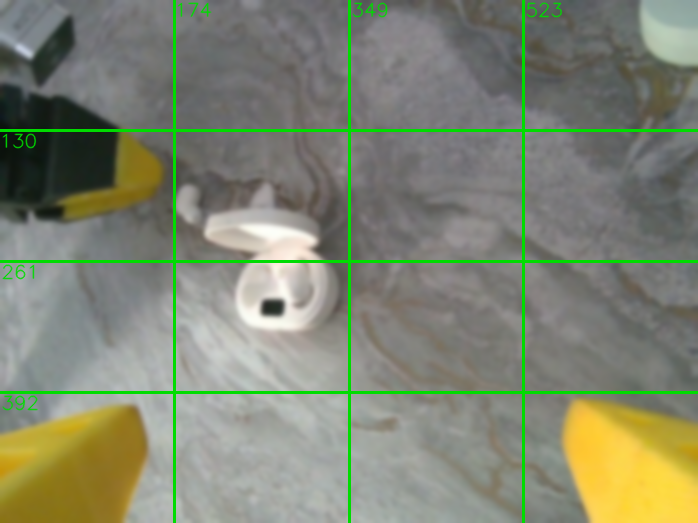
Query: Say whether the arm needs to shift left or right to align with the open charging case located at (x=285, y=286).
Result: In the photo, the open charging case located at (x=285, y=286) is found to the left of the gripper.
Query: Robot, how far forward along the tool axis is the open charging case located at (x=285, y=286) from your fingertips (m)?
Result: The approach-axis offset between the TCP and the open charging case located at (x=285, y=286) is 0.107 meters.
